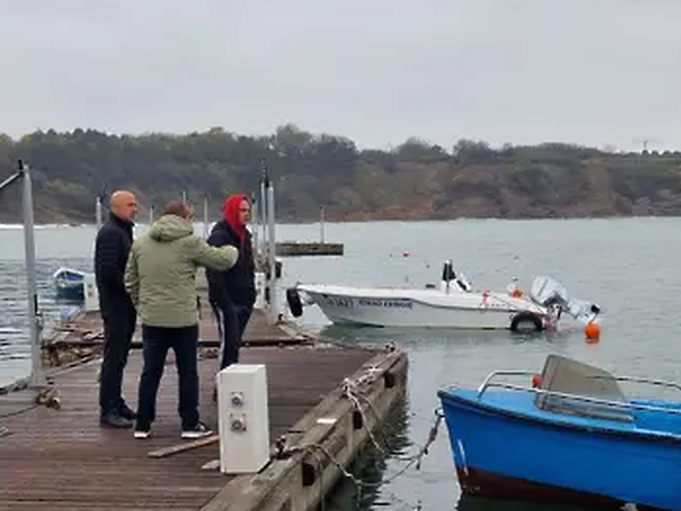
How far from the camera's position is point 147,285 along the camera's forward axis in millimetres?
9225

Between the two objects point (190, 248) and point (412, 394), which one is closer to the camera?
point (190, 248)

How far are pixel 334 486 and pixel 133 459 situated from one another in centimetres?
247

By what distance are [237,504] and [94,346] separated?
1246 cm

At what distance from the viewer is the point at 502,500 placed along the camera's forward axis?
10711 mm

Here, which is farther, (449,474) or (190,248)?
(449,474)

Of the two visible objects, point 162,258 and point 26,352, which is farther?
point 26,352

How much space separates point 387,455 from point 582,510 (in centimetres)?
327

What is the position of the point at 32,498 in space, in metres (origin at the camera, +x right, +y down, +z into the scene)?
(-2.08, 1.64, 7.83)

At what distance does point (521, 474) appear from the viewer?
1045 centimetres

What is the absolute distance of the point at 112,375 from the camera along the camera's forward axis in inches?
405

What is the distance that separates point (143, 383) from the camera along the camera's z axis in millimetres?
9650

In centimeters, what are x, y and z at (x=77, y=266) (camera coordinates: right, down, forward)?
(-1470, 59, 6554)

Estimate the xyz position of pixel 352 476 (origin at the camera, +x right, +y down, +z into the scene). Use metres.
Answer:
(0.11, 2.08, 11.16)

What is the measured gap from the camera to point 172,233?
30.0 feet

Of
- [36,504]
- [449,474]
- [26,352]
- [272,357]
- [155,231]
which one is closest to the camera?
[36,504]

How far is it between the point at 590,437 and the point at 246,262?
3760 millimetres

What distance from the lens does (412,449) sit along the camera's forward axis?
1376cm

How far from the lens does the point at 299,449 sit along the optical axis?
9515 mm

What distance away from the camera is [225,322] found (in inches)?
455

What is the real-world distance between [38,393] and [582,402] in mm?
5610

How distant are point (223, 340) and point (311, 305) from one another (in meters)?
21.2

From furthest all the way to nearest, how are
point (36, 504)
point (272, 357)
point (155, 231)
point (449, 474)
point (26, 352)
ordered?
point (26, 352) → point (272, 357) → point (449, 474) → point (155, 231) → point (36, 504)
